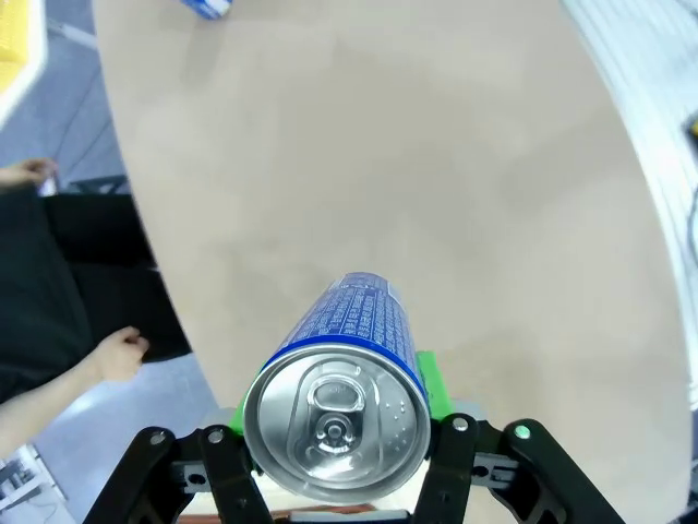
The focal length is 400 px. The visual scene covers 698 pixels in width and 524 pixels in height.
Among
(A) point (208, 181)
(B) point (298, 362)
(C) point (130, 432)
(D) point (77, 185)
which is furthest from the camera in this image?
(C) point (130, 432)

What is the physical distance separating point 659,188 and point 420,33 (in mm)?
322

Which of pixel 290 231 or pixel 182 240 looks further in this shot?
pixel 182 240

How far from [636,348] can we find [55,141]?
2.31 meters

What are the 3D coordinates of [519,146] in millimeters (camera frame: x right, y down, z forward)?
(180, -127, 373)

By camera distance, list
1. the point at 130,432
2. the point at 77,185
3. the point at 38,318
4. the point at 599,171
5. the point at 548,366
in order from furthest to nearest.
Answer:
the point at 130,432
the point at 77,185
the point at 38,318
the point at 548,366
the point at 599,171

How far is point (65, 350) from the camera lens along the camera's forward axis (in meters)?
0.54

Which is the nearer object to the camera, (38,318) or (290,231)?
(290,231)

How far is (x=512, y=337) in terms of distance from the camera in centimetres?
39.8

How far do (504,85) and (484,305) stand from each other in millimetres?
237

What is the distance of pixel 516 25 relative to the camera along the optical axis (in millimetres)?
353

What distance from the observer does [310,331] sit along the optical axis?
11.7cm

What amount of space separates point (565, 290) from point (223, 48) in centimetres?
49.6

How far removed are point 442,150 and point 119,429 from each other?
2.07m

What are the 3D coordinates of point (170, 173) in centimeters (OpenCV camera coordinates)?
(-22.6, -12.3, 46.5)

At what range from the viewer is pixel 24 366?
1.522ft

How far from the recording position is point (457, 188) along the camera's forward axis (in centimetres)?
39.3

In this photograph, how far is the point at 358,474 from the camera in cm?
10.6

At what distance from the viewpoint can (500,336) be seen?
1.317 feet

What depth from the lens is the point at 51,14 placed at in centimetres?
152.2

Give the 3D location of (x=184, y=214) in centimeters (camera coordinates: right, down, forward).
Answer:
(-20.4, -6.8, 46.7)

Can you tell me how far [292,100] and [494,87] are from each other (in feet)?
0.73

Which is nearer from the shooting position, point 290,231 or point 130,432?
point 290,231
